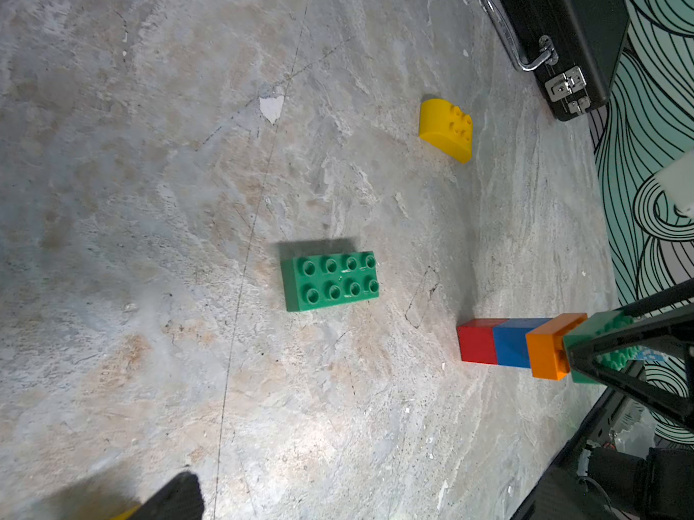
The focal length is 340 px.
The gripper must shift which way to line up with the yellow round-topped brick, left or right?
right
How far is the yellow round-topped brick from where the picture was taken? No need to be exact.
12 inches
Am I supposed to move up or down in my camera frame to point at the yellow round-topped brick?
up
